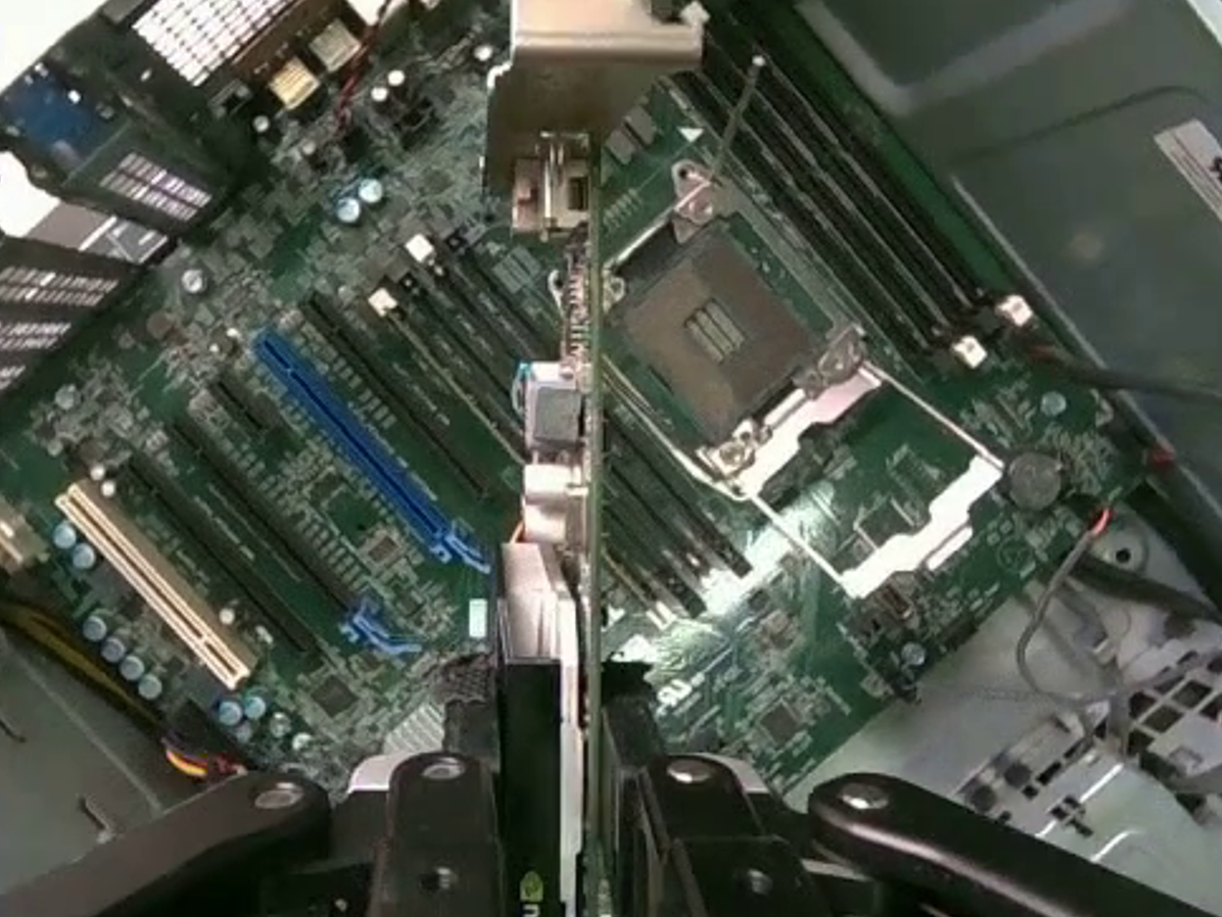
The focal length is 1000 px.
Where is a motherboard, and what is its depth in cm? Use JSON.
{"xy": [263, 471], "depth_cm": 33.9}
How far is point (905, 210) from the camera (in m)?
0.34
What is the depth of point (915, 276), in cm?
34.0
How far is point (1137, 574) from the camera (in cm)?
36.7
